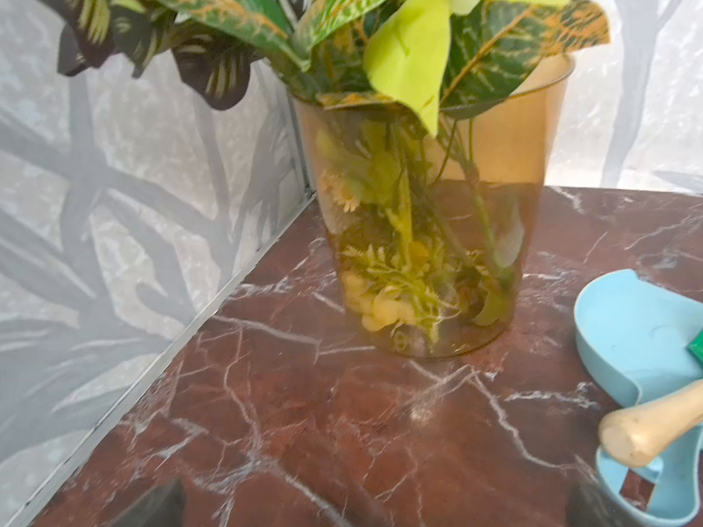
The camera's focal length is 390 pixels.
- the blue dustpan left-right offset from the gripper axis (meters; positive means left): -0.194
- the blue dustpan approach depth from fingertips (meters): 0.177
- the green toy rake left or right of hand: right
